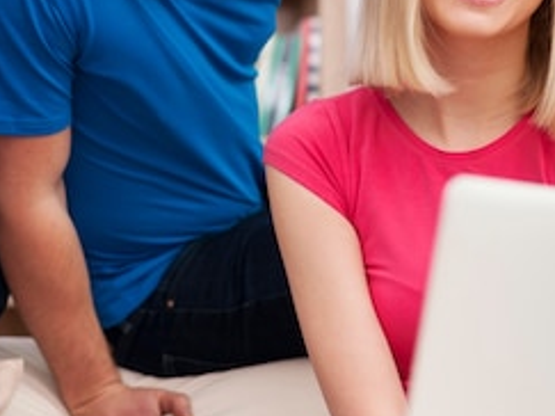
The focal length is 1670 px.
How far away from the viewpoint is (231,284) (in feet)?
6.87

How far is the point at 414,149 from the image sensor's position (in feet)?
5.51

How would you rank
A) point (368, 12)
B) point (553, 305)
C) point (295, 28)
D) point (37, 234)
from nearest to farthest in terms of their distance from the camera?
1. point (553, 305)
2. point (368, 12)
3. point (37, 234)
4. point (295, 28)

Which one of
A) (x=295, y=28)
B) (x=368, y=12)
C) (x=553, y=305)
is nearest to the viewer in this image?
(x=553, y=305)

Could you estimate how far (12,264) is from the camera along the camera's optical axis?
2.09 meters

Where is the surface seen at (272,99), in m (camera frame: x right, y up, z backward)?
(-0.01, 0.22, -3.43)

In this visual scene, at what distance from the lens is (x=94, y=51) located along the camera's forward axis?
2073 mm

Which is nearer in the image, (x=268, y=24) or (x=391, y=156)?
(x=391, y=156)

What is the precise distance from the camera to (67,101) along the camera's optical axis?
2070mm

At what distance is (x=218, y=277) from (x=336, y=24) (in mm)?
1383

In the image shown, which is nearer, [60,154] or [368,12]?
[368,12]

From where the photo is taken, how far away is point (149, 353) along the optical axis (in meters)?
2.15

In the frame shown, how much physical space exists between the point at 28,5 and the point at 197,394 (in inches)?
20.7

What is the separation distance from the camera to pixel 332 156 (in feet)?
5.45

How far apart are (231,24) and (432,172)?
60cm

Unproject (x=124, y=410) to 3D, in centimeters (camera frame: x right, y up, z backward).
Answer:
(-18, -24, -203)

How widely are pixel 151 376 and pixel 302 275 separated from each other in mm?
618

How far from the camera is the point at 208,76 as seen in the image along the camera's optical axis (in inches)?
85.1

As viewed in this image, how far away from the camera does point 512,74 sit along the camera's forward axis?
171cm

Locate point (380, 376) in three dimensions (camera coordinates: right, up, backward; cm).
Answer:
(9, -15, -152)

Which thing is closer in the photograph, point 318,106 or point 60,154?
point 318,106

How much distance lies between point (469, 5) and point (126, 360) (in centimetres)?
76

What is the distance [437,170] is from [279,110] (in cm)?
177
